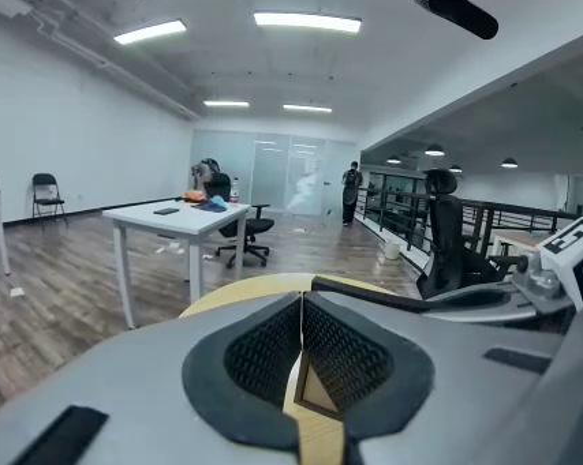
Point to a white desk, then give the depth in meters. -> [183, 220], 1.0 m
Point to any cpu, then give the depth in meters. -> The camera can't see the cpu from here.
